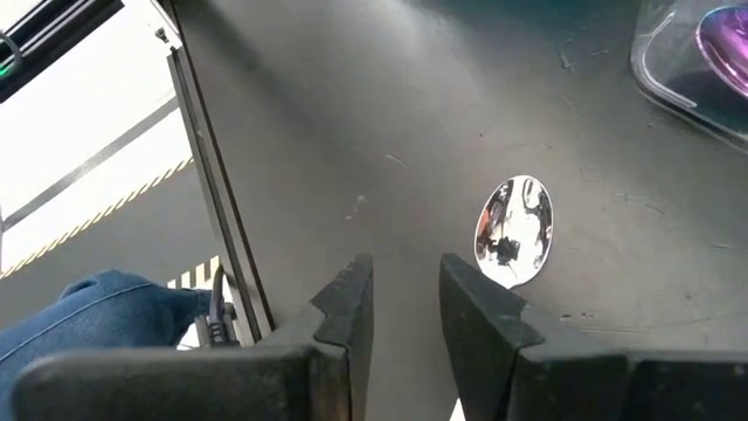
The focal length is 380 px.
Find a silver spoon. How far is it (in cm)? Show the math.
Position in the image: (516, 221)
Edge pixels: (479, 222), (551, 240)
Apparent size = √((551 − 479)² + (240 − 222)²) = 74 px
Physical size ≈ 3.7 cm
Distance from the camera = focal length × physical size ÷ apparent size = 380 × 3.7 ÷ 74 = 19.0 cm
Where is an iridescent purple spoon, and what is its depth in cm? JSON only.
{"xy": [722, 27], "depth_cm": 15.7}
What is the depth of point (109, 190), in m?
1.611
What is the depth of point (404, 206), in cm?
22.2
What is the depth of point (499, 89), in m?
0.219
